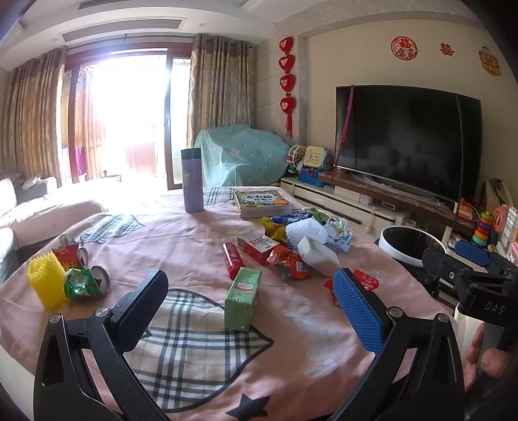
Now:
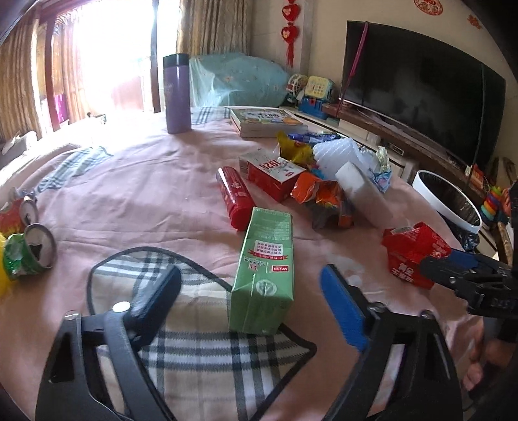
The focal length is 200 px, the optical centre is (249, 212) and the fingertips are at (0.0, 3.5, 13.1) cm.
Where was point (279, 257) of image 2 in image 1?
[249, 289]
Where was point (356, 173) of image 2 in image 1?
[307, 244]
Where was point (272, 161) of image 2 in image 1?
[258, 238]
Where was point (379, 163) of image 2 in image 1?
[338, 231]
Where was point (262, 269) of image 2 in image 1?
[240, 293]
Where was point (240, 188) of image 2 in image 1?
[235, 257]
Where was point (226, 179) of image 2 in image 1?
[227, 251]
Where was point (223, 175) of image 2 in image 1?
[225, 248]
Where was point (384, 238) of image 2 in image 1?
[325, 283]
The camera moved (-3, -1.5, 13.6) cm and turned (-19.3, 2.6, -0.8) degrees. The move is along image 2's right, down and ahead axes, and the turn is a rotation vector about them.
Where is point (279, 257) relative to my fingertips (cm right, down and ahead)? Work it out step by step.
In image 1: (249, 289)
Lens distortion: small
With the camera's turn undone = (249, 289) rotated by (19.3, -2.6, 0.8) degrees = (240, 218)
Disparity in x = 240 − 279 = -39 px
Pixels from centre = 240 − 249 = -9 px
Depth = (focal length × move right − pixels from centre × move ahead) ÷ disparity = (200 × (-3) − (-9) × 13.6) ÷ (-39) = (-600 − (-122.4)) ÷ (-39) = -477.6 ÷ (-39) = 12.2 cm
Right of the camera = (x − centre x) × depth ÷ focal length = (279 − 249) × 12.2 ÷ 200 = 1.8 cm
Down from the camera = (y − centre y) × depth ÷ focal length = (257 − 212) × 12.2 ÷ 200 = 2.7 cm
Offset = (right, down, depth) − fingertips = (1.8, 2.7, 12.2) − (0.0, 3.5, 13.1) = (1.8, -0.8, -0.9) cm
Would closing now pinch that exact spot? yes
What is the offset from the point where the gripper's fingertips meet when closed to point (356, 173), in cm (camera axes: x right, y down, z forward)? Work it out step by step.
In image 1: (307, 244)
Lens distortion: too large to triangulate
Depth by eye ≈ 18.3 cm
Right of the camera ≈ 11.1 cm
Down from the camera ≈ -4.1 cm
Offset = (right, down, depth) − fingertips = (11.1, -4.1, 18.3) − (0.0, 3.5, 13.1) = (11.1, -7.6, 5.2) cm
Would closing now pinch that exact spot? no
